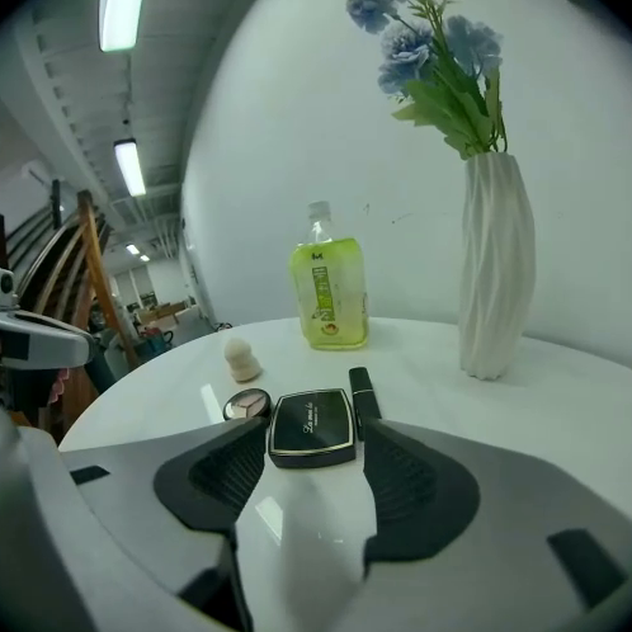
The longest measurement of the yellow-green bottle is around 202 mm.
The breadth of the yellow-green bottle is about 92 mm.
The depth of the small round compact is 182 mm.
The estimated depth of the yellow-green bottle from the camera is 230 mm.
